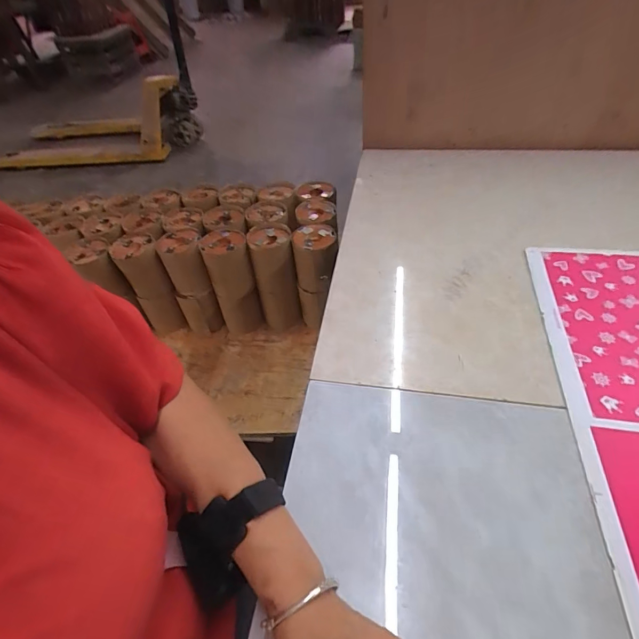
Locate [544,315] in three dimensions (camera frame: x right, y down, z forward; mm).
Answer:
(280, -5, 478)

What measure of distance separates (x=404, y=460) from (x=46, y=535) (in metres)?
0.283

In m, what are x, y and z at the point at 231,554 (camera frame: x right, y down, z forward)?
(-0.063, 0.168, 0.274)

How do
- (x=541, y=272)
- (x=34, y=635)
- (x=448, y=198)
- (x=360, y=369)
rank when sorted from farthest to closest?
(x=448, y=198)
(x=541, y=272)
(x=360, y=369)
(x=34, y=635)

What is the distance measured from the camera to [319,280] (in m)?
0.749

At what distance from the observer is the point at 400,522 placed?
331 mm

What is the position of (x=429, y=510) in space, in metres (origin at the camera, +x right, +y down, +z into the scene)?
(0.097, 0.169, 0.340)

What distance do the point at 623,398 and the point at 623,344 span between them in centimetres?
7.9

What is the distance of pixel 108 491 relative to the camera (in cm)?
20.9

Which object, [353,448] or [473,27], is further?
[473,27]

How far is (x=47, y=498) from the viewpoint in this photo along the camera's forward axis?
179 mm

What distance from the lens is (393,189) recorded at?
72.2cm

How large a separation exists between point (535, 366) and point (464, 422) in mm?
118

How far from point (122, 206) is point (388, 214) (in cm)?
60.1

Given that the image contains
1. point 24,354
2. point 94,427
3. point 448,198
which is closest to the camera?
point 24,354

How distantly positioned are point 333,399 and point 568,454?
230mm

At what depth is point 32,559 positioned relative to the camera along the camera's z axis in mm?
168

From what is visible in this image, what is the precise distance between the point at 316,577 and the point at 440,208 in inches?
22.91

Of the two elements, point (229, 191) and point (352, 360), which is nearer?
point (352, 360)

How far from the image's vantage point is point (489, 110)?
2.748 feet

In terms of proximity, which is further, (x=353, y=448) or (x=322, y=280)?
(x=322, y=280)

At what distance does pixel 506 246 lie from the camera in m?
0.584

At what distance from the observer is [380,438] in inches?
15.05
